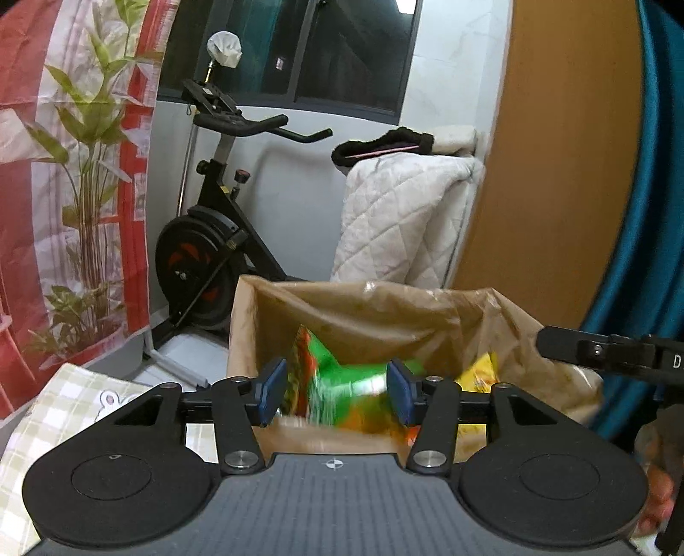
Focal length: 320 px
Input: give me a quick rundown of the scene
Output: A black gripper is in front of an open bag holding some shiny packets, on a table with a cloth. Behind it are an exercise bike, a quilted cover draped over something and a dark window. There's a plant-print sheet on the left and a curtain on the right.
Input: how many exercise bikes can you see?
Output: just one
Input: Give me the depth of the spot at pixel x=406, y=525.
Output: That's 41 mm.
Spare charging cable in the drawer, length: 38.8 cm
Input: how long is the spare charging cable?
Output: The spare charging cable is 38.8 cm long.
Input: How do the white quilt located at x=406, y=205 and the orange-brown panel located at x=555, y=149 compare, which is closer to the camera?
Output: The orange-brown panel is the nearer one.
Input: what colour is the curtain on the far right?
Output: The curtain is teal blue.
